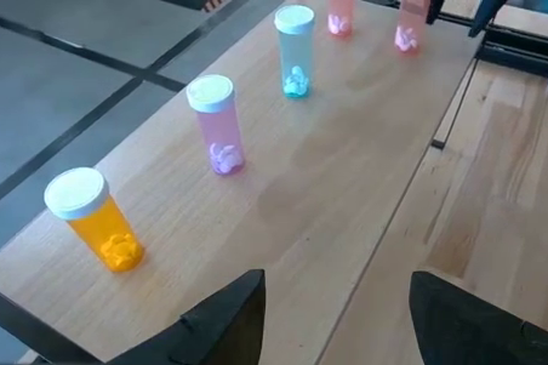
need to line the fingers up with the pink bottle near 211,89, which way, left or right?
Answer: Left.
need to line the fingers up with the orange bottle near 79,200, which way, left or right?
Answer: Left.
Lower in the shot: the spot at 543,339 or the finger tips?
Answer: The spot at 543,339.
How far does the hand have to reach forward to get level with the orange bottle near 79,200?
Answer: ~7 cm.
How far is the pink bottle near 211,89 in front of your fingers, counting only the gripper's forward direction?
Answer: ~14 cm.
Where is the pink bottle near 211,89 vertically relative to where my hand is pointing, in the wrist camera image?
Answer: 5 cm up.
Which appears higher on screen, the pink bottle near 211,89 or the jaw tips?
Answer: The pink bottle near 211,89.
